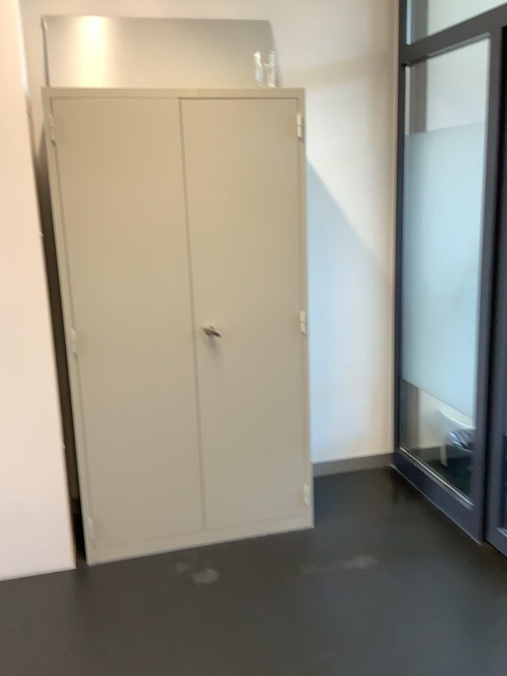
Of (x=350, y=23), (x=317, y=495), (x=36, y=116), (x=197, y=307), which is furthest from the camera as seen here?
(x=317, y=495)

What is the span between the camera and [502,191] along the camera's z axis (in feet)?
8.62

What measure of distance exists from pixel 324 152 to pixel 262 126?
70cm

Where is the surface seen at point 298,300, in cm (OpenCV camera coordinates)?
(19, -16, 290)

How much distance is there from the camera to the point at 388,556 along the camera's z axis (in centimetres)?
288

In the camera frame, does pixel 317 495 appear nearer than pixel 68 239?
No

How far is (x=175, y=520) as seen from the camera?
2983 millimetres

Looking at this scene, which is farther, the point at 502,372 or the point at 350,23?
the point at 350,23

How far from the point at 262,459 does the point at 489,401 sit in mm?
986

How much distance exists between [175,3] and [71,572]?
249cm

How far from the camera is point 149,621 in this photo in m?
2.50

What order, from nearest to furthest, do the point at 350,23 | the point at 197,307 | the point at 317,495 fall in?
the point at 197,307
the point at 350,23
the point at 317,495

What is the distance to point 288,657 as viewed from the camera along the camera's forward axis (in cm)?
228

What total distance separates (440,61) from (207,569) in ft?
8.67

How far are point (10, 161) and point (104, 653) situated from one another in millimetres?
1763

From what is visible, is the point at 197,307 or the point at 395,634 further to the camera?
the point at 197,307

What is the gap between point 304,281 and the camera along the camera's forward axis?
11.1ft

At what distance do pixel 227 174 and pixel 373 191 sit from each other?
100 cm

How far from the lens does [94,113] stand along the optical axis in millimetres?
2554

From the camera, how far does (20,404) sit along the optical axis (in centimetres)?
273

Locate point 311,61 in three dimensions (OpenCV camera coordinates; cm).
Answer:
(27, -130, 324)

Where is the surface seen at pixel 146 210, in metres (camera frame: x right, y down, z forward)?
(-0.41, -0.49, 2.68)

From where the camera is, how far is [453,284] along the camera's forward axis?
3.41 m
